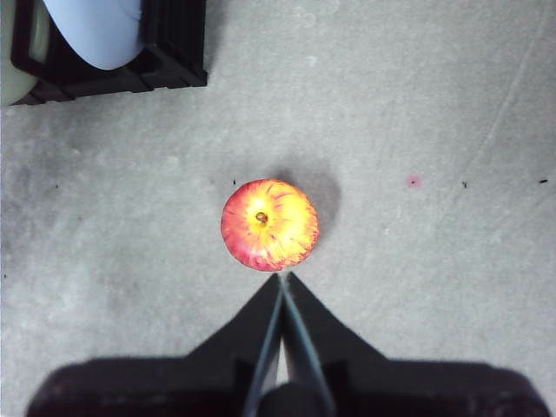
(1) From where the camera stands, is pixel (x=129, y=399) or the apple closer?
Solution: The closer one is pixel (x=129, y=399).
